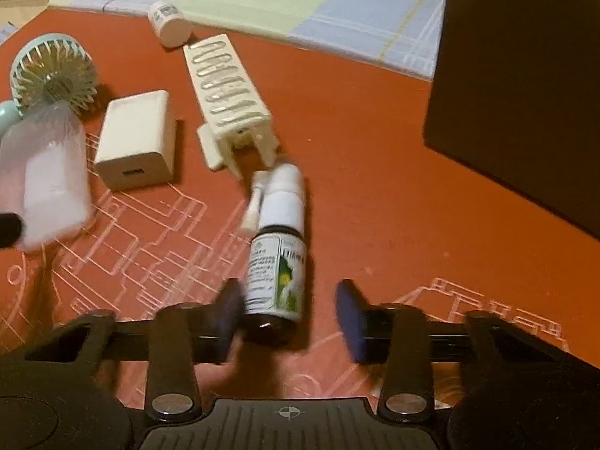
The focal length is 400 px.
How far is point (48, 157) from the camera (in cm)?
19.9
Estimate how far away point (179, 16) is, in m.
0.280
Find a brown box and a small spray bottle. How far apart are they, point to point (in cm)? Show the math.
Brown box: pixel (576, 83), depth ≈ 12.3 cm
Small spray bottle: pixel (276, 258), depth ≈ 13.8 cm
Offset across the image ≈ 13.4 cm
Depth offset = 13.8 − 12.3 = 1.5 cm
Straight-line distance = √(offset across the image² + depth offset²) = √(13.4² + 1.5²) = 13.5 cm
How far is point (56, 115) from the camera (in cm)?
21.7
